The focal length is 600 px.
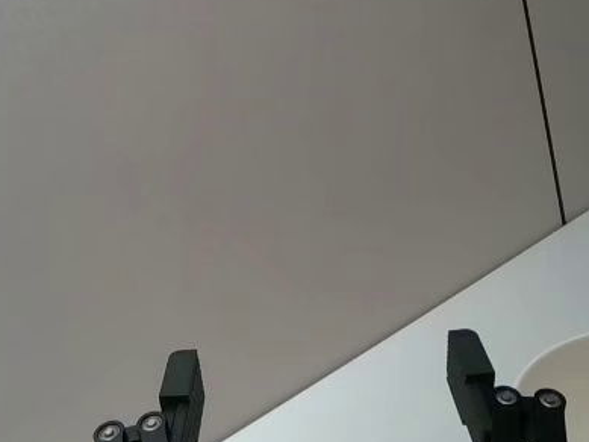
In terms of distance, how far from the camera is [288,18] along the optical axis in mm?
361

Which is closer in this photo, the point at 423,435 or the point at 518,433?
the point at 518,433

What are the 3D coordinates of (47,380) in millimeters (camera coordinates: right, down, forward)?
(-139, 89, 345)

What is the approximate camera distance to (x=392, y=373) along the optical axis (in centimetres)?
42.2

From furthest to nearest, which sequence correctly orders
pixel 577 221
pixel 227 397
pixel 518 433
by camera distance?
1. pixel 577 221
2. pixel 227 397
3. pixel 518 433

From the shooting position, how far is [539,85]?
0.477 metres

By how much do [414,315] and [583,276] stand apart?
135 millimetres

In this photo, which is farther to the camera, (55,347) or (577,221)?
(577,221)

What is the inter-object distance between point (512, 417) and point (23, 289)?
0.268 m

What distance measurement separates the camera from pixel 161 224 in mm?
355

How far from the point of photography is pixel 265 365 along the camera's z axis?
1.349 feet

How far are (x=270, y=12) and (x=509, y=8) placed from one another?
7.99 inches

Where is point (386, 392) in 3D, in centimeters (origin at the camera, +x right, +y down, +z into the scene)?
(6.2, 11.4, 40.9)

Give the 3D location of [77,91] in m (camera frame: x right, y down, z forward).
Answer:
(-0.116, -0.070, 0.316)

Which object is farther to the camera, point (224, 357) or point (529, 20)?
point (529, 20)

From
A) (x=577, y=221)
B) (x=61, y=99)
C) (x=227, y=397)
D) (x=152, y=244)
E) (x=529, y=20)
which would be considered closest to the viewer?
(x=61, y=99)

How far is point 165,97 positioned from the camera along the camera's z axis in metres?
0.338

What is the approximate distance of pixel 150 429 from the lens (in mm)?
154

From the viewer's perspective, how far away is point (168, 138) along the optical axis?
1.131 ft

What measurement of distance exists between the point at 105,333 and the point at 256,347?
10.0cm

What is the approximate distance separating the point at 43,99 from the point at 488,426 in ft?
0.870

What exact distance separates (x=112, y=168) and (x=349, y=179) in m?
0.158

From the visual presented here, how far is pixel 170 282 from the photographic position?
36.6 cm
